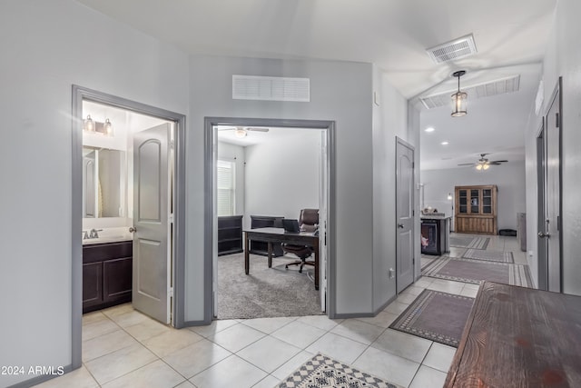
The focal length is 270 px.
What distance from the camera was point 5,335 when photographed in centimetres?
174

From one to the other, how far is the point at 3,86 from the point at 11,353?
1.72m

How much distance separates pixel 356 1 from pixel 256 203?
550 cm

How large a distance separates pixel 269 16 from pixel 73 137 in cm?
177

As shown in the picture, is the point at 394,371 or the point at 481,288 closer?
the point at 481,288

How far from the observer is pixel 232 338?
8.27ft

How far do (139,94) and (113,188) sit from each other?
1.86m

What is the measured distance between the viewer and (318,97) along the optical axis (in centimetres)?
291

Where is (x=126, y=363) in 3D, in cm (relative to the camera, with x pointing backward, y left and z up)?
(-213, 128, -133)

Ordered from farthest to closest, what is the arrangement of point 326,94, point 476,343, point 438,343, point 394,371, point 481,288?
point 326,94 > point 438,343 > point 394,371 > point 481,288 > point 476,343

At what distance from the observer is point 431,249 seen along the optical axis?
6.23 metres

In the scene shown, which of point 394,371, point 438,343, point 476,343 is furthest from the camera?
point 438,343

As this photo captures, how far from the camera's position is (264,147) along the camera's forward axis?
694 cm

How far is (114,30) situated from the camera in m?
2.27

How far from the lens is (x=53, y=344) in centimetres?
194

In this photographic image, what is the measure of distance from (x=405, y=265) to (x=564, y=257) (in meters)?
2.08

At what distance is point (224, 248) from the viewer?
6.31 m

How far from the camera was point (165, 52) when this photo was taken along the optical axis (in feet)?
8.52

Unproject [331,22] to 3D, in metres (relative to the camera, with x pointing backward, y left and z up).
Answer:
(-2.26, -0.34, 1.42)

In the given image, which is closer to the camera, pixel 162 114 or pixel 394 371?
pixel 394 371

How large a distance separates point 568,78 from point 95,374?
378 cm

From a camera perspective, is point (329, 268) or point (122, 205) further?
point (122, 205)

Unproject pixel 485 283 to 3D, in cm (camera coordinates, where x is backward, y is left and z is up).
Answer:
(-145, -104, -47)
